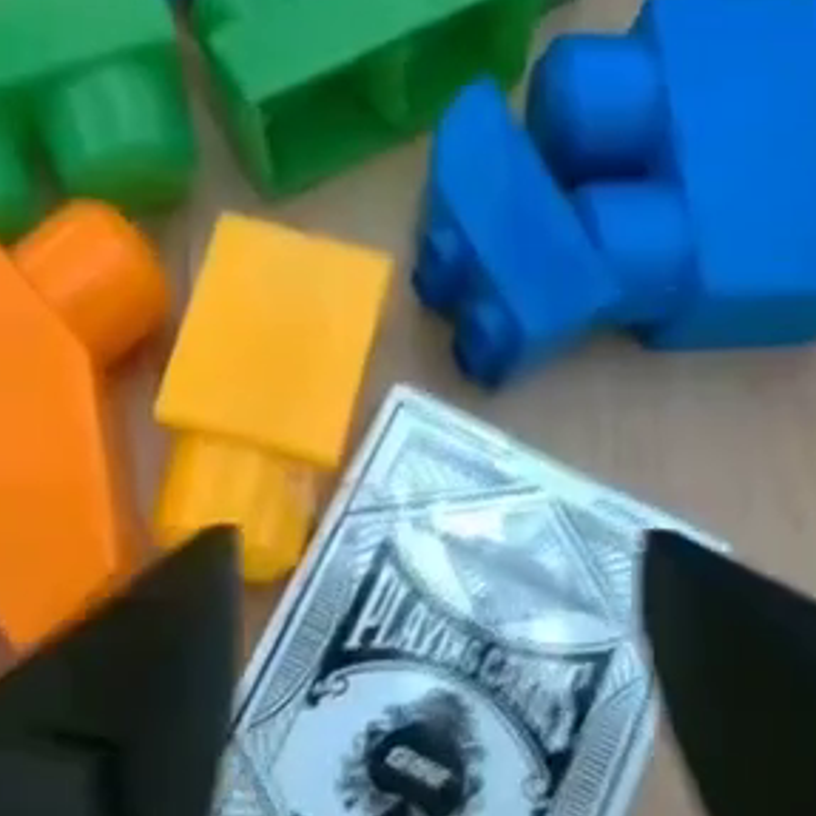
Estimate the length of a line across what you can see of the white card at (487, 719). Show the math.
Real span ≈ 6.4 cm
Edge pixels: (262, 635), (640, 777)
Span in pixels = √((640 − 262)² + (777 − 635)²) = 404 px
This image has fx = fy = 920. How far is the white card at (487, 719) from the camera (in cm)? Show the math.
Depth = focal length × real span / span in pixels = 920 × 6.4 / 404 = 14.6 cm
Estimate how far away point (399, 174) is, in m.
0.190
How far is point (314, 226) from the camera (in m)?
0.185
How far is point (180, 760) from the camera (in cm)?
7.8
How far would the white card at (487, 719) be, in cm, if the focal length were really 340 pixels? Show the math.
Depth = focal length × real span / span in pixels = 340 × 6.4 / 404 = 5.4 cm
